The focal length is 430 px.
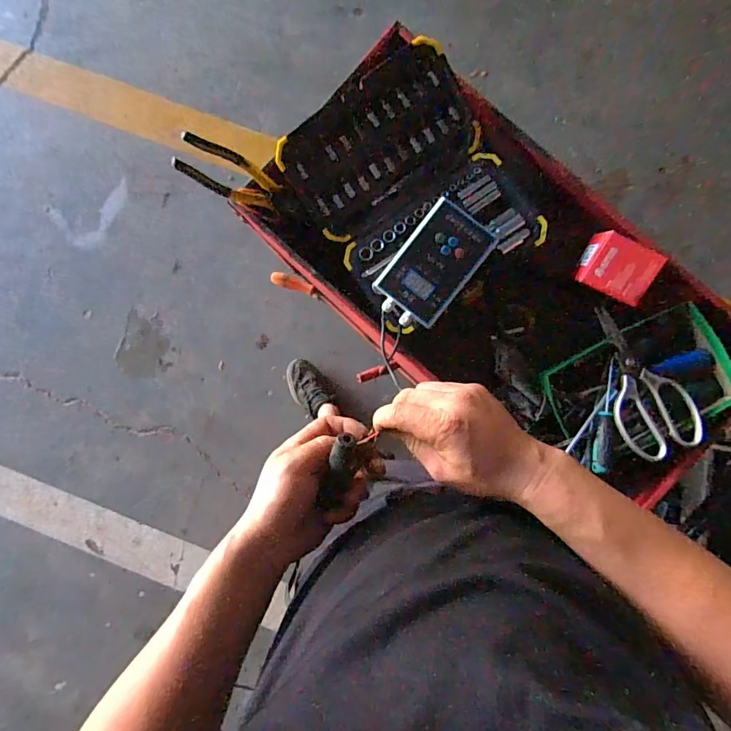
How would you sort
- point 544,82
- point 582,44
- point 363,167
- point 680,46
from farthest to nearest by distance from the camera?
1. point 544,82
2. point 582,44
3. point 680,46
4. point 363,167

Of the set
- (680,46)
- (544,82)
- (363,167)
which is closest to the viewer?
(363,167)

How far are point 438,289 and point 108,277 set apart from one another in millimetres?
1226

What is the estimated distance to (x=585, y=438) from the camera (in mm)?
573

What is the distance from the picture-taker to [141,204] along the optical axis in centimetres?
136.7

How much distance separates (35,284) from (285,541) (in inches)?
57.93

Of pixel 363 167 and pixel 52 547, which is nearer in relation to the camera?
pixel 363 167

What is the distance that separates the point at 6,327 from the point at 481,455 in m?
1.648

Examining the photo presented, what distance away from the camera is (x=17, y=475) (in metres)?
1.393

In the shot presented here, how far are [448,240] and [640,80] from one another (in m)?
1.141

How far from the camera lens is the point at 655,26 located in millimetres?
1134

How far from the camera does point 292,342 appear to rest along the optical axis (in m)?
1.346

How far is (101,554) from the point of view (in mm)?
1338

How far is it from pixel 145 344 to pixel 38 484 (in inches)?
22.68

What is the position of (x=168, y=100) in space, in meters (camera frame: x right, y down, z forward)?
(-0.648, -0.871, 1.413)

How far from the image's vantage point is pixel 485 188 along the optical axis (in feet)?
1.951

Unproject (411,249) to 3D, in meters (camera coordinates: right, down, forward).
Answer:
(0.061, -0.152, 0.563)

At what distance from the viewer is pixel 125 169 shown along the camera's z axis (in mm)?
1364

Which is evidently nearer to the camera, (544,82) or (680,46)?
(680,46)

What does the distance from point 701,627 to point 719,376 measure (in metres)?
0.405

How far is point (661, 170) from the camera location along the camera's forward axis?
127.4cm

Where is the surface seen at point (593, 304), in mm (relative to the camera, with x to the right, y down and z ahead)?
(307, -83, 578)

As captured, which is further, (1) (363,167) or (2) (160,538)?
(2) (160,538)
